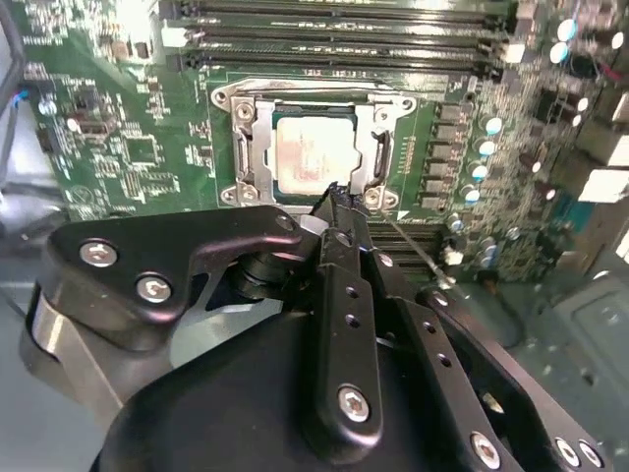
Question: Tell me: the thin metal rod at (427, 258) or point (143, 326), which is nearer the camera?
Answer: Point (143, 326) is closer to the camera.

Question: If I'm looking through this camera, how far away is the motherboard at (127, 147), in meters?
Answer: Estimated at 0.208 meters.

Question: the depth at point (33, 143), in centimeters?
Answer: I'd estimate 21.9 centimeters.

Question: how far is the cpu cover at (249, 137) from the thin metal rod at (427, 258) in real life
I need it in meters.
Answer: Roughly 0.130 meters.

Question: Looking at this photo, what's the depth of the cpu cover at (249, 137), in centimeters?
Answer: About 20.2 centimeters.

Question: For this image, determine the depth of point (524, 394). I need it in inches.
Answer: 3.5 inches.

